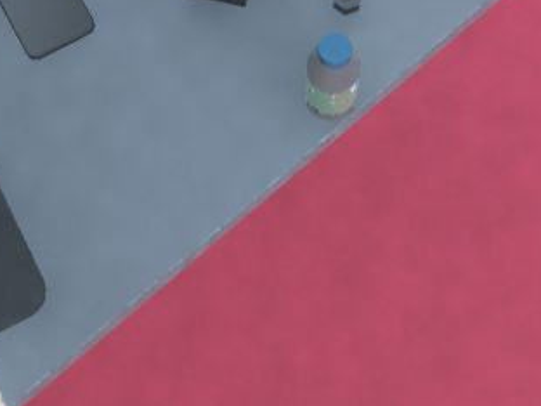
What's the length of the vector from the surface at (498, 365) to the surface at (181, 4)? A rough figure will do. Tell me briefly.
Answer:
Straight line: 3 ft.
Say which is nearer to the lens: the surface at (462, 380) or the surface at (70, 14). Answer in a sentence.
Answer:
That would be the surface at (70, 14).
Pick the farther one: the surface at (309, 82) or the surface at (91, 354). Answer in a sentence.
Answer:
The surface at (91, 354) is deeper.
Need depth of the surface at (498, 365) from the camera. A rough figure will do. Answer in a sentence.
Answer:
Its depth is about 6 ft.
